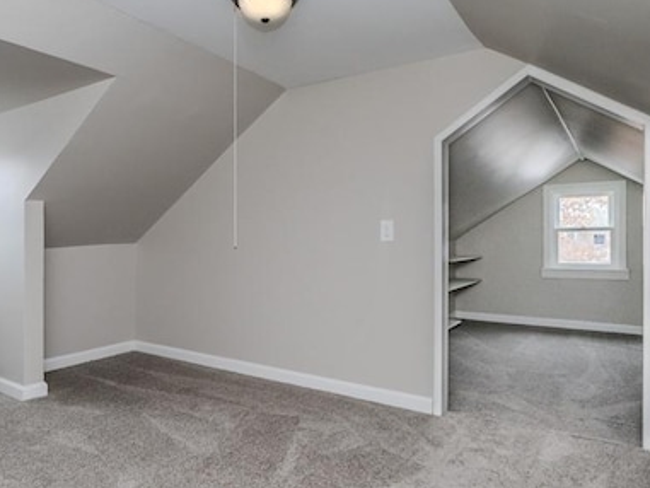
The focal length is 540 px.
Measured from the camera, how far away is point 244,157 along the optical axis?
3.86 meters

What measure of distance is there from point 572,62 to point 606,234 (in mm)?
4142

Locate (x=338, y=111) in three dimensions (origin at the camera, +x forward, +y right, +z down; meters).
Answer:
(3.44, 0.07, -0.84)

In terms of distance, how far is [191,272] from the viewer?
415 cm

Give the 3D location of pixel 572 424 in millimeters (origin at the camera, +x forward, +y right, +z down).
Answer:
(3065, 1318, 972)

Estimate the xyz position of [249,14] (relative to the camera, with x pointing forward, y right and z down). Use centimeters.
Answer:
(218, -31, -94)

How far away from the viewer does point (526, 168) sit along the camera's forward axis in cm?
545

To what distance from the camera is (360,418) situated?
3.02 meters

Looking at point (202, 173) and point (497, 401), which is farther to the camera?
point (202, 173)

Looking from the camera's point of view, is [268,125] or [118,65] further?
[268,125]

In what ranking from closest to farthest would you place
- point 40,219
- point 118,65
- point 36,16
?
1. point 36,16
2. point 118,65
3. point 40,219

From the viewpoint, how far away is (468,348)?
5013 millimetres

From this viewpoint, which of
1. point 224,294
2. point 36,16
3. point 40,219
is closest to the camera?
point 36,16

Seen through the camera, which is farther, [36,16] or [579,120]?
[579,120]

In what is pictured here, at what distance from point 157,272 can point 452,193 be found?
2.69m

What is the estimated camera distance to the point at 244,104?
3.56m

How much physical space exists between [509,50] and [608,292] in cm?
404

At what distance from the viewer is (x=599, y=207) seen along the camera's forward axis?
241 inches

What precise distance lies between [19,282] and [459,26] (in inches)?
115

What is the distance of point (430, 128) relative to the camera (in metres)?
3.15

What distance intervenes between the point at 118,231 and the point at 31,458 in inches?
84.6

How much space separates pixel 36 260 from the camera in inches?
127

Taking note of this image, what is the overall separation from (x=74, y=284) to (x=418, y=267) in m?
2.63
